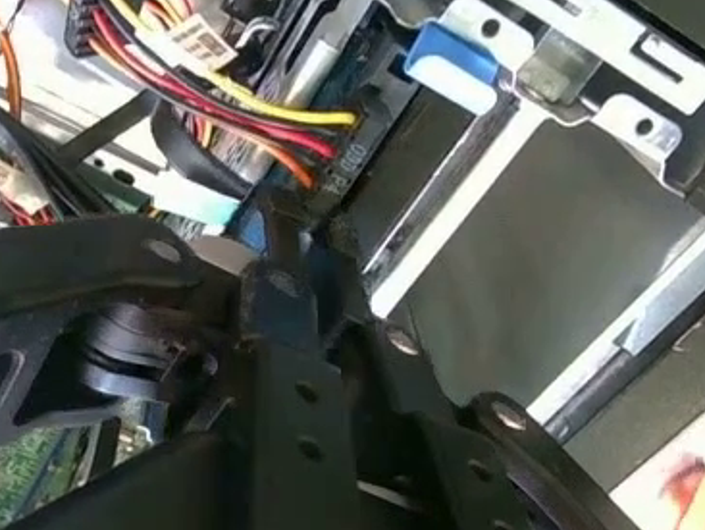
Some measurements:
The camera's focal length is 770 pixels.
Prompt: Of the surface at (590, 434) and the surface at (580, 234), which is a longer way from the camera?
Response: The surface at (580, 234)

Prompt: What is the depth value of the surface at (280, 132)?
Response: Roughly 15.0 cm

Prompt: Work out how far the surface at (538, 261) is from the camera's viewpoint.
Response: Roughly 23.7 cm

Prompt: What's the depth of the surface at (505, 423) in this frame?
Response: Roughly 12.0 cm

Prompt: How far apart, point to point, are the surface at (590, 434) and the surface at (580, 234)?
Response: Roughly 7.0 cm

